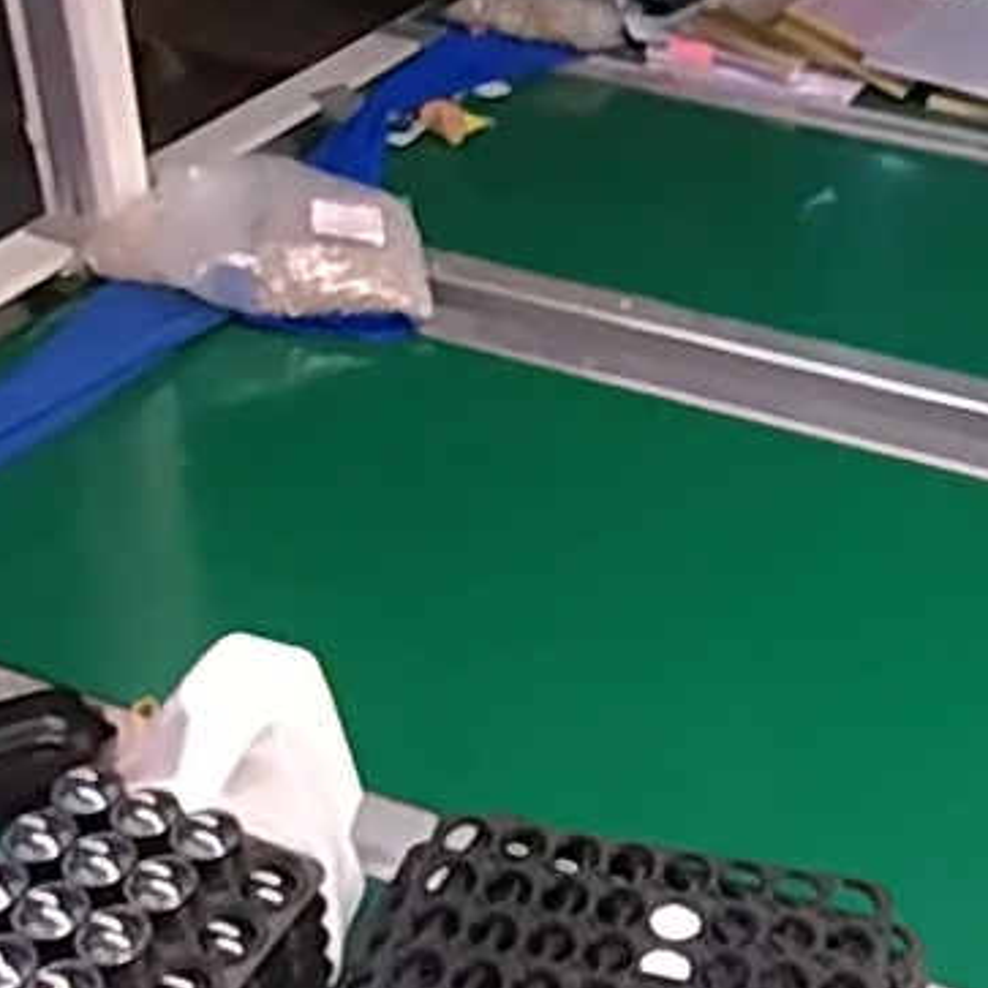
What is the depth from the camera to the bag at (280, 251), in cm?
114.6
